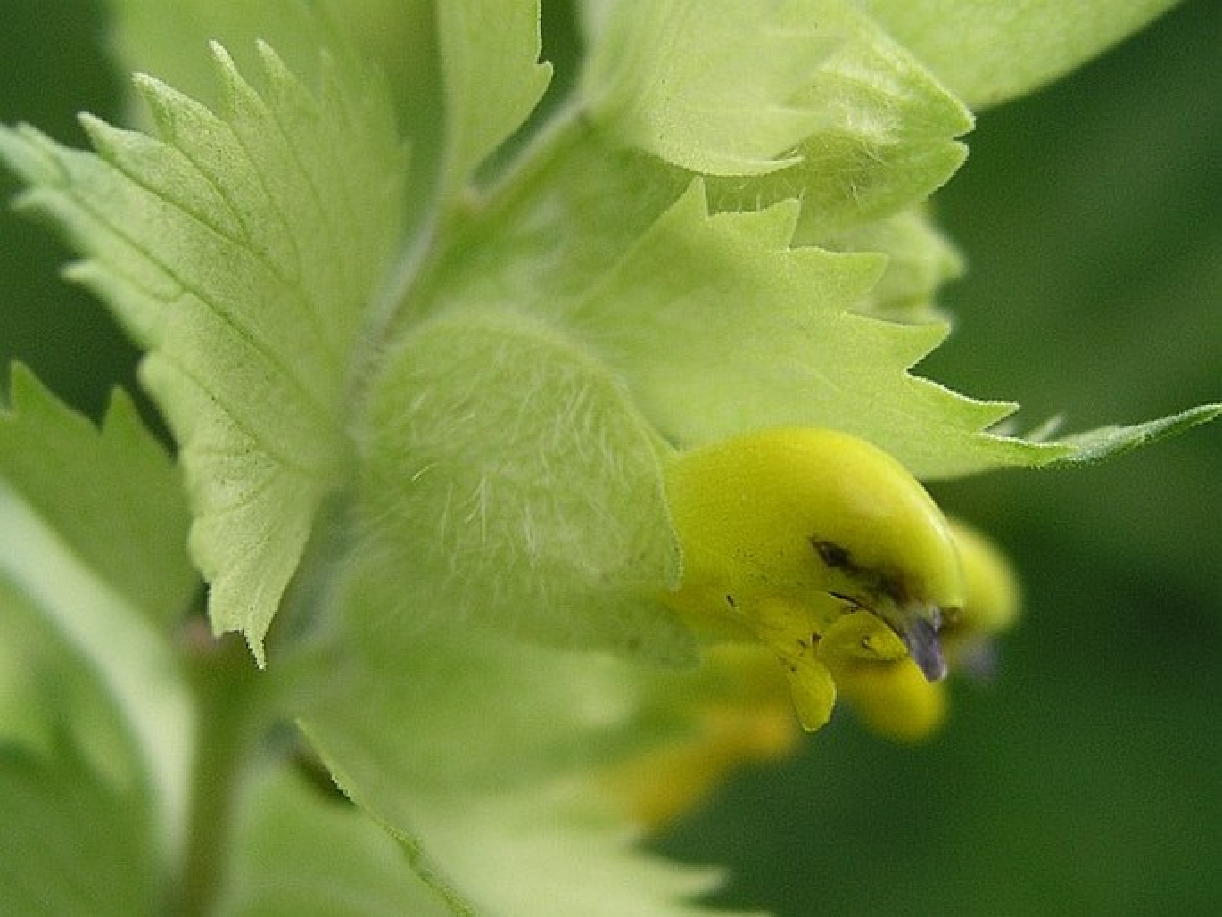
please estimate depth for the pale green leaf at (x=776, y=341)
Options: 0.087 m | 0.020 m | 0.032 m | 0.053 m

0.087 m

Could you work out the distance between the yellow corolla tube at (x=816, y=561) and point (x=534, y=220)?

0.016 m

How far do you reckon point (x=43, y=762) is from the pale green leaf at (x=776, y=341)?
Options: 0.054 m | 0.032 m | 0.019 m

0.032 m

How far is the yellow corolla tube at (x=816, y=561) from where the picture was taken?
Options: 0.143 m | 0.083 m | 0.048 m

0.083 m

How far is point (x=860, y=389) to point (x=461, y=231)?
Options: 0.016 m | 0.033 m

0.016 m

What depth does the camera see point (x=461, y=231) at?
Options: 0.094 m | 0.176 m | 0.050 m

0.094 m

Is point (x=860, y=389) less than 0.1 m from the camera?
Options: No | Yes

Yes

